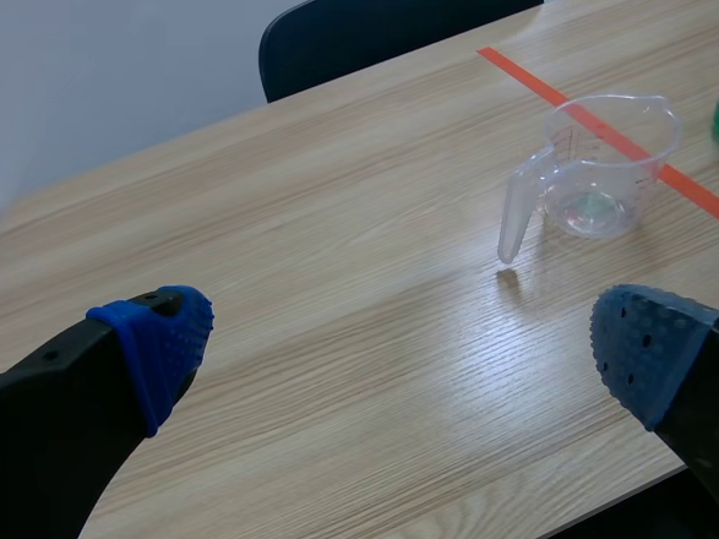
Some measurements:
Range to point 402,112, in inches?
Roughly 22.8 inches
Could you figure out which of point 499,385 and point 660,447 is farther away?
Point 499,385
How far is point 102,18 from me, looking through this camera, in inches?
Roughly 28.6 inches
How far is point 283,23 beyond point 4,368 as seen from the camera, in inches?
Roughly 9.3 inches
